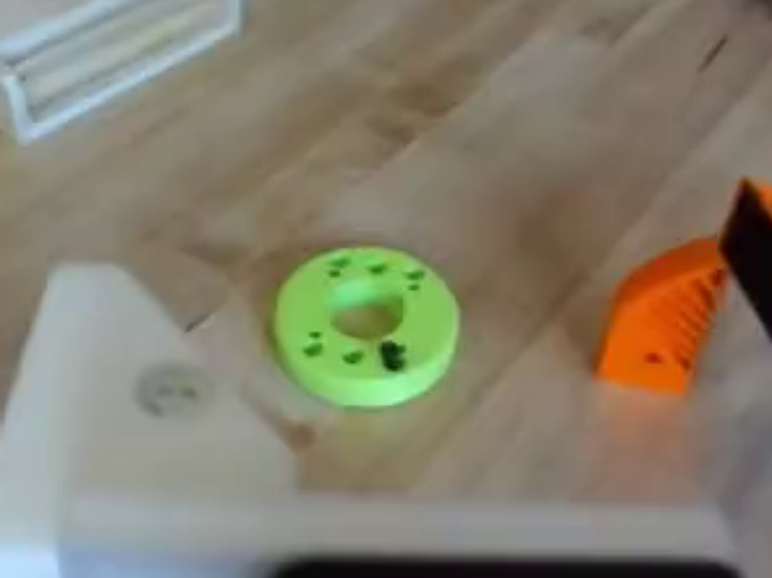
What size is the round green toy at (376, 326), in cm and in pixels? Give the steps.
Actual size ≈ 8.5 cm
Opposite edges: (276, 326), (456, 326)
Size in the image = 456 - 276 = 180 px
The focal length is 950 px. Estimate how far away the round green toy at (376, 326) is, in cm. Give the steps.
Depth = focal length · actual size / size in the image = 950 · 8.5 / 180 = 44.9 cm
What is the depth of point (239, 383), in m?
0.449
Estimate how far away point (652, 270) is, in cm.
41.1
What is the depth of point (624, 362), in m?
0.433
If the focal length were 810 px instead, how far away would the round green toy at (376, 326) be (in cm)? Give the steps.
Depth = focal length · actual size / size in the image = 810 · 8.5 / 180 = 38.2 cm
